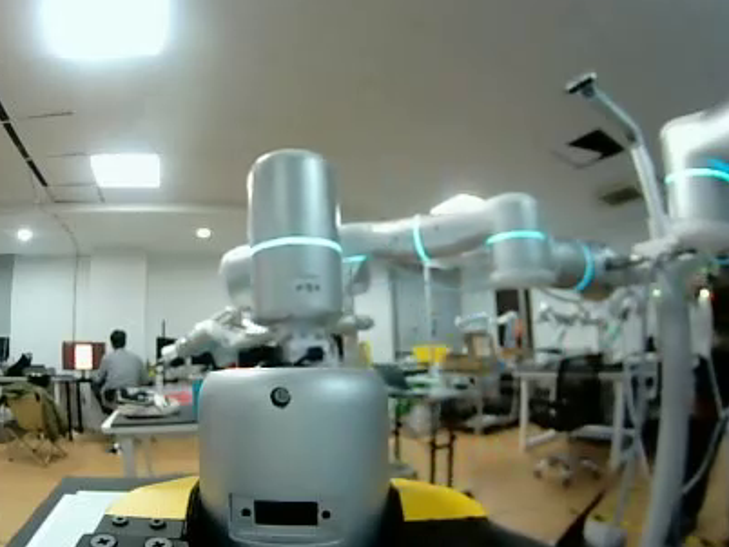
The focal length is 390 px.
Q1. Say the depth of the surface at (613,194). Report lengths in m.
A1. It's 3.93 m away.

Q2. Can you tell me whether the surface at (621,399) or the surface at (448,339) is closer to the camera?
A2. The surface at (621,399) is the nearer one.

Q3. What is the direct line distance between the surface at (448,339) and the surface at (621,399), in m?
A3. My estimate is 2.97 m.

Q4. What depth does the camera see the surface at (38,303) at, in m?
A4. Approximately 3.70 m.

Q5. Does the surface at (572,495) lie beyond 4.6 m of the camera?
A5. no

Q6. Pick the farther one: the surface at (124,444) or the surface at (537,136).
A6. I think the surface at (537,136).

